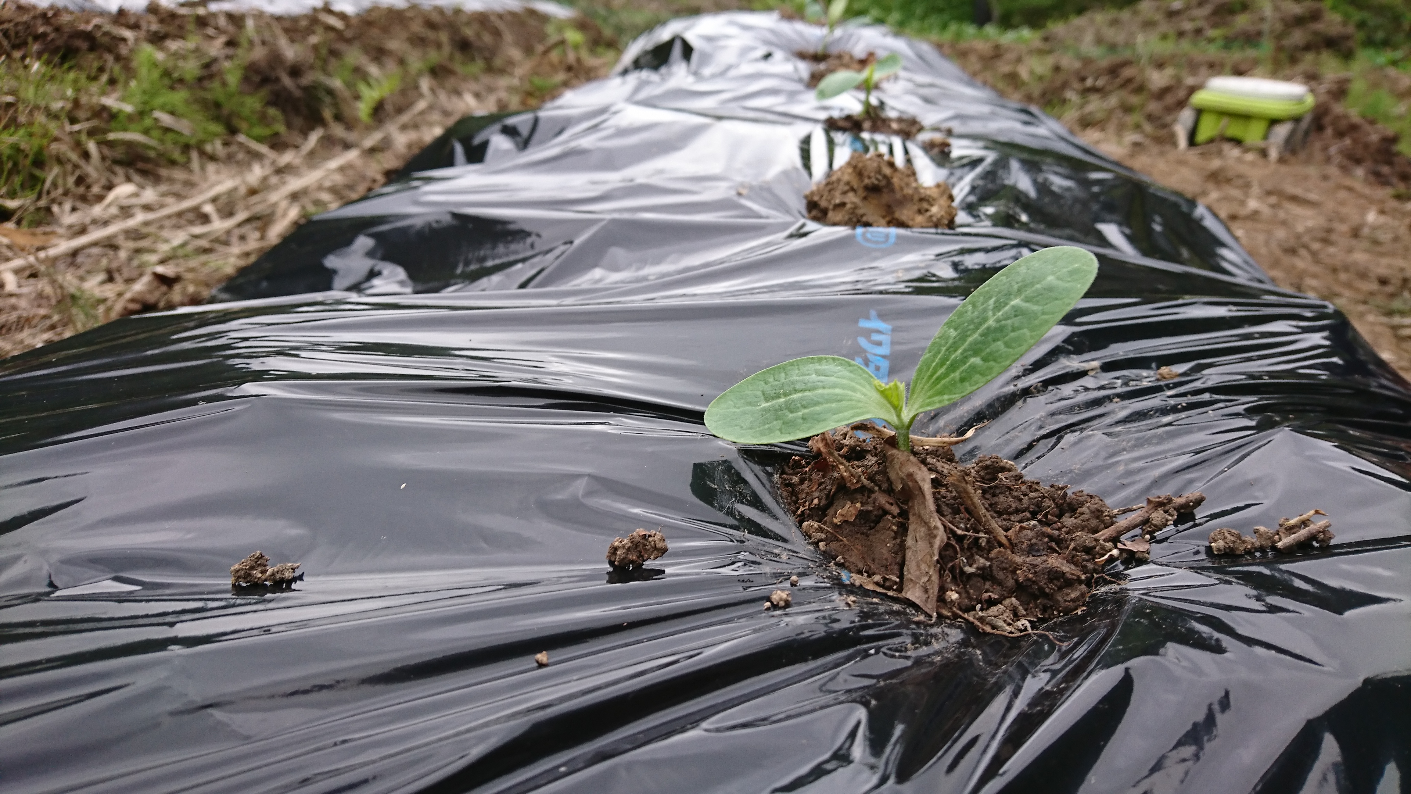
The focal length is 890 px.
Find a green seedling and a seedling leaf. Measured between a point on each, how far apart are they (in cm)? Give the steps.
Green seedling: at (937, 370), depth: about 24.3 cm
Seedling leaf: at (999, 324), depth: about 23.3 cm
Offset across the image: about 1.8 cm
Depth offset = 24.3 - 23.3 = 1.0 cm
Straight-line distance = sqrt(offset across the image^2 + depth offset^2) = sqrt(1.8^2 + 1.0^2) = 2.1 cm
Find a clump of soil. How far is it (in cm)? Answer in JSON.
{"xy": [951, 530], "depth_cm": 25.4}
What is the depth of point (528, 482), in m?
0.272
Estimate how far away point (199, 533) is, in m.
0.251
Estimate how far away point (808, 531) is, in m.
0.266
